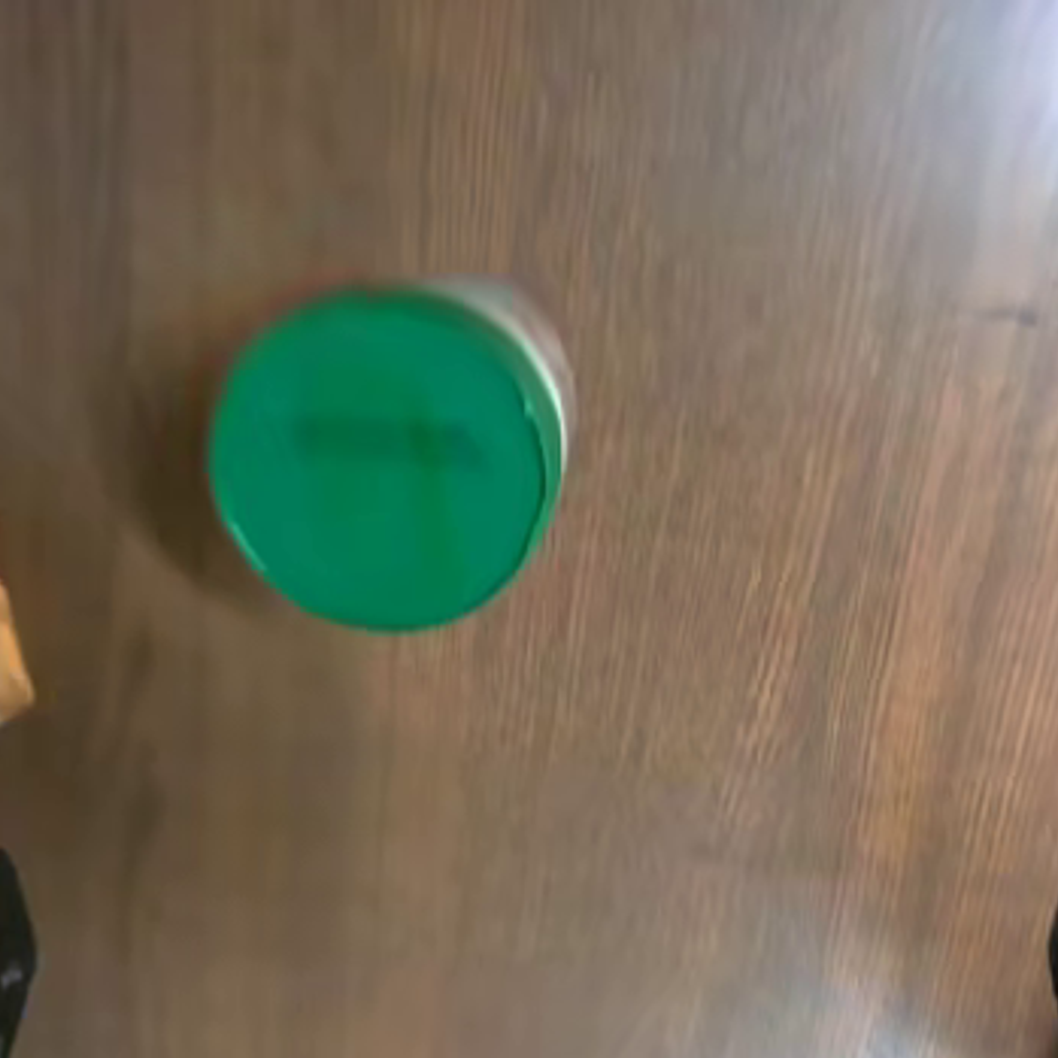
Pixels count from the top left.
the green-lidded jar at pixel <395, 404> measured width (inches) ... 2.7
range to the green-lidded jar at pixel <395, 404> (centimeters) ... 18.4
